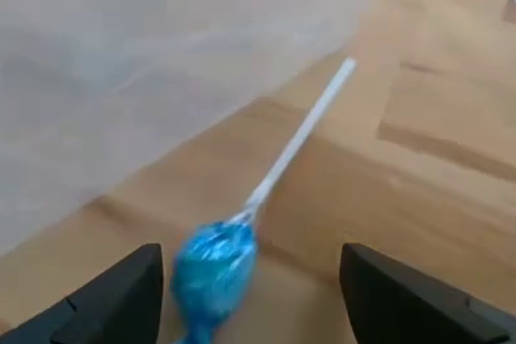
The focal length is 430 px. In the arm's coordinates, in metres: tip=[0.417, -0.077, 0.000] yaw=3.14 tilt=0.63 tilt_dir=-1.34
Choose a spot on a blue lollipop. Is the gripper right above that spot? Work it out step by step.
Blue lollipop: pixel (212, 278)
Going straight down, the gripper lands at: (260, 260)
Error right in the image ≈ -0.012 m
Error up in the image ≈ -0.005 m
Image right, in the arm's axes = (cos(yaw), sin(yaw)) = (cos(3.14), sin(3.14)) = (-1.000, 0.002)
Image up, in the arm's axes = (-sin(yaw), cos(yaw)) = (-0.002, -1.000)
Move = error right × image right + error up × image up = -0.012 × (-1.000, 0.002) + (-0.005) × (-0.002, -1.000) = (0.012, 0.005) m
New position = tip + move = (0.417, -0.077) + (0.012, 0.005) = (0.429, -0.072) m
Length of the move = √(0.012² + 0.005²) = 0.013 m
Lined up (within 0.02 m)? 0.013 < 0.02, so yes
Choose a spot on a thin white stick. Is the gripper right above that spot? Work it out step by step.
Thin white stick: pixel (301, 134)
Going straight down, the gripper lands at: (260, 260)
Error right in the image ≈ 0.012 m
Error up in the image ≈ 0.037 m
Image right, in the arm's axes = (cos(yaw), sin(yaw)) = (cos(3.14), sin(3.14)) = (-1.000, 0.002)
Image up, in the arm's axes = (-sin(yaw), cos(yaw)) = (-0.002, -1.000)
Move = error right × image right + error up × image up = 0.012 × (-1.000, 0.002) + 0.037 × (-0.002, -1.000) = (-0.012, -0.037) m
New position = tip + move = (0.417, -0.077) + (-0.012, -0.037) = (0.405, -0.114) m
Length of the move = √((-0.012)² + (-0.037)²) = 0.039 m
Lined up (within 0.02 m)? 0.039 ≥ 0.02, so no
